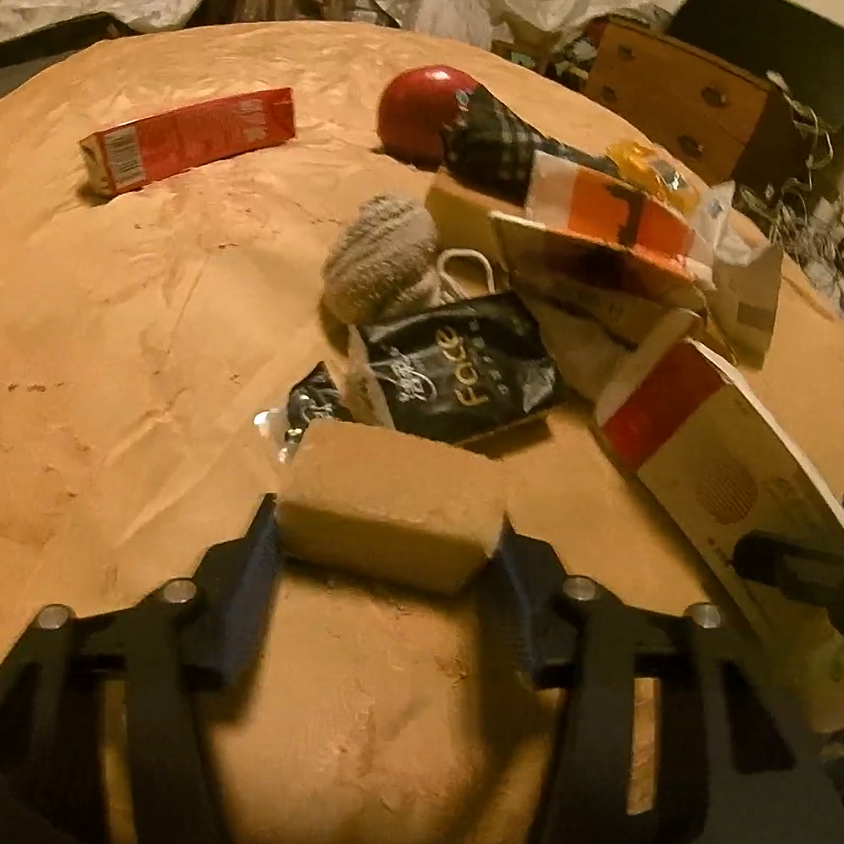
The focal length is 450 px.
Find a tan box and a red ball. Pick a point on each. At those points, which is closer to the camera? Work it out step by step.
Tan box: at (388, 525), depth ~ 9.5 cm
Red ball: at (421, 109), depth ~ 23.2 cm
Depths: 9.5 < 23.2
Closer to the camera: tan box
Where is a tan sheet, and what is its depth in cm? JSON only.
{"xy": [12, 391], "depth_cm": 12.2}
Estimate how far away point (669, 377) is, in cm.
12.1
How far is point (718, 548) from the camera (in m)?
0.114
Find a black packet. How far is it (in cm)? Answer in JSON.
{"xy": [457, 373], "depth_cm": 13.1}
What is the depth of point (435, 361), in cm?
13.1
